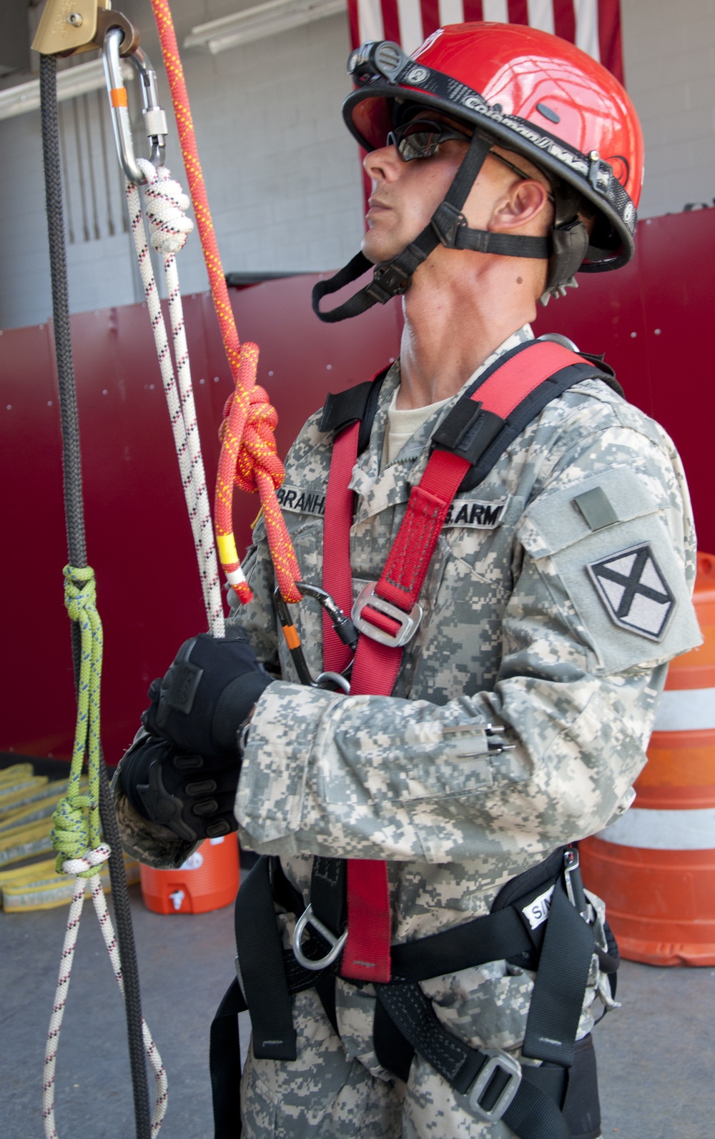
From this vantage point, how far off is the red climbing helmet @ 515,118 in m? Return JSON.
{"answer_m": 1.286}

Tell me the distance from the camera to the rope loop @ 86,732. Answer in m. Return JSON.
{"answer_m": 1.197}

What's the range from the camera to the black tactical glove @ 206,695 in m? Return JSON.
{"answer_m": 1.118}

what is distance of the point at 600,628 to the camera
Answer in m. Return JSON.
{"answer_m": 1.072}

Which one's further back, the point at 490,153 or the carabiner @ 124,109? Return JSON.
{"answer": "point at 490,153"}

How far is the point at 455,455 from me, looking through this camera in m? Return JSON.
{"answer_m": 1.197}

